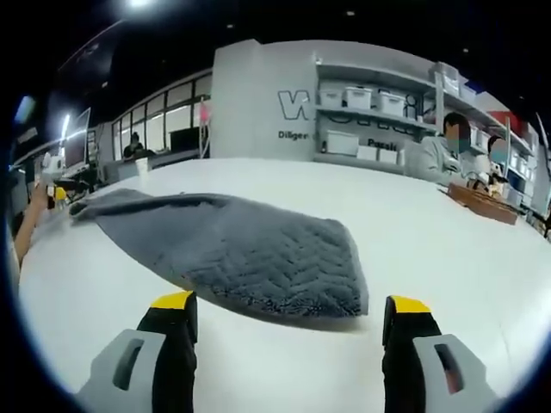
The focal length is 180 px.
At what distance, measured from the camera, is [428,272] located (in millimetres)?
161

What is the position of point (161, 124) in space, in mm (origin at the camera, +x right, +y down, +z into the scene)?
(-3034, -2218, 3317)

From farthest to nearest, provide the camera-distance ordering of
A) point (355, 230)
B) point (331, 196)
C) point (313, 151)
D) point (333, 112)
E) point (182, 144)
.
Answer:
point (182, 144) > point (313, 151) > point (333, 112) > point (331, 196) > point (355, 230)

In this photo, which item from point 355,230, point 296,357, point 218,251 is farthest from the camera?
point 355,230

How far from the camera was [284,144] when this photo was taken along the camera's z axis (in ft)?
8.360

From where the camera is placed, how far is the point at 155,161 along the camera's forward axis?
6.348 feet

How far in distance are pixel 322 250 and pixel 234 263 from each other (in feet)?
0.313

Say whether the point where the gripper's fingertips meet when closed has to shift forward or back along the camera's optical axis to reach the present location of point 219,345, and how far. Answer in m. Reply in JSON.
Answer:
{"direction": "back", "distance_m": 0.031}

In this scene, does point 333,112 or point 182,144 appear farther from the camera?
point 182,144

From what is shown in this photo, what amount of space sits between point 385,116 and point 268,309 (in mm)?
2084

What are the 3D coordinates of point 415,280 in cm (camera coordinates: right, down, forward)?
(14.3, 7.3, 15.3)

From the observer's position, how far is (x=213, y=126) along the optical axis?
2.561m

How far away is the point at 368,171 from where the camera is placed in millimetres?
778

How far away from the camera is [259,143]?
2.614 m

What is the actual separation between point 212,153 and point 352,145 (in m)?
2.175

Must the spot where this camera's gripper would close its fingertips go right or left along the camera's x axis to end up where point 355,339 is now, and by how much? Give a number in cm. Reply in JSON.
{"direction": "right", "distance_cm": 4.0}

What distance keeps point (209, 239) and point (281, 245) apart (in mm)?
91

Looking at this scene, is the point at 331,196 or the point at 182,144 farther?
the point at 182,144

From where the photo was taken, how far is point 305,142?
2.455 metres

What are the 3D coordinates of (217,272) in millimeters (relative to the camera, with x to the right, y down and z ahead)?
(-65, 56, 162)

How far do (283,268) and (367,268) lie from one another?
92mm

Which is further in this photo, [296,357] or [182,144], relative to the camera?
[182,144]

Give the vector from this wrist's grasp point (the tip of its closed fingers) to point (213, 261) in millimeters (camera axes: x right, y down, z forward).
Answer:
(-86, -6, 48)

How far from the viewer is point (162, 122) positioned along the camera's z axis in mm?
3297

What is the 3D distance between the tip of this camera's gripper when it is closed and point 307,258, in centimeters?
5.9

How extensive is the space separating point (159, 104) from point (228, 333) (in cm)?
514.4

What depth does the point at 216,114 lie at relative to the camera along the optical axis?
2476 mm
